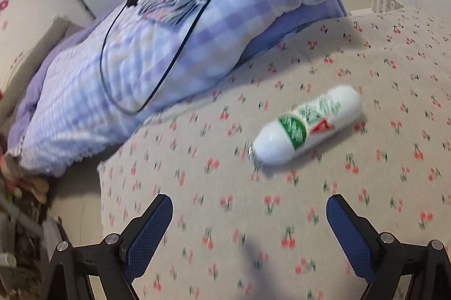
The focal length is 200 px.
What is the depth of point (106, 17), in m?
1.179
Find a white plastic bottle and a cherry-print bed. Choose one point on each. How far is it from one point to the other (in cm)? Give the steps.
White plastic bottle: pixel (306, 124), depth ≈ 17.1 cm
Cherry-print bed: pixel (420, 90), depth ≈ 18.2 cm
Offset in the image plane ≈ 17.3 cm
Depth offset = 18.2 - 17.1 = 1.1 cm
Distance = sqrt(offset in the image plane^2 + depth offset^2) = sqrt(17.3^2 + 1.1^2) = 17.3 cm
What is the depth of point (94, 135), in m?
0.395
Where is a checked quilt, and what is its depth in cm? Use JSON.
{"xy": [152, 51], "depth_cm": 25.6}
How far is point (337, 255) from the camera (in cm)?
14.0
